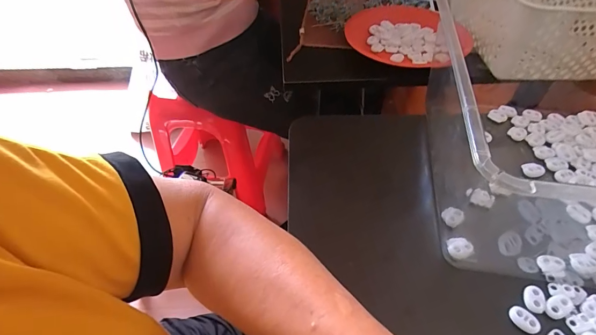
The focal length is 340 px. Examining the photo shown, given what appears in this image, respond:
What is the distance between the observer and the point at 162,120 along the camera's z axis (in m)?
1.040

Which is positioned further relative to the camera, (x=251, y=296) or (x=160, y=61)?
(x=160, y=61)

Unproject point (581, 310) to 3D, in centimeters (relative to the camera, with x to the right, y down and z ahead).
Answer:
(23.4, 11.8, 27.9)

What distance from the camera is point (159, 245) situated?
29.3 centimetres

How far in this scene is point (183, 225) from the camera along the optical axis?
0.897ft

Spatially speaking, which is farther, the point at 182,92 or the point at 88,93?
the point at 88,93

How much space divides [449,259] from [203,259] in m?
0.222

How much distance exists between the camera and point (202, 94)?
2.847ft

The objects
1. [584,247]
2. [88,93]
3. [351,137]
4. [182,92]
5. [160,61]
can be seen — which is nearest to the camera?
[584,247]

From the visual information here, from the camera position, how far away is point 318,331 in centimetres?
21.2

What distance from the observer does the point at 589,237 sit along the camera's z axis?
0.321 m

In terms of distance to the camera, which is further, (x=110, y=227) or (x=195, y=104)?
(x=195, y=104)

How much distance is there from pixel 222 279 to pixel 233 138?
0.922 metres

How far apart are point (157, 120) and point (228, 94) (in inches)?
12.47

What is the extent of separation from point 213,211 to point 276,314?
107 mm

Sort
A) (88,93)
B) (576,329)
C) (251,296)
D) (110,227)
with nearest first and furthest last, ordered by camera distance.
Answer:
(110,227), (251,296), (576,329), (88,93)

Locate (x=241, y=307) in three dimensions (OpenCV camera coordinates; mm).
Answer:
(-41, 102, 246)

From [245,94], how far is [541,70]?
0.619m

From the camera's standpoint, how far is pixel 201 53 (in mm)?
785

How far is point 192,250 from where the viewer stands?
0.280m

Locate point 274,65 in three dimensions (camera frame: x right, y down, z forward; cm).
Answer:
(-5.9, -25.1, 83.3)

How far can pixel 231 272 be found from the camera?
258 millimetres

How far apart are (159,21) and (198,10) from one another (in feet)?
0.297
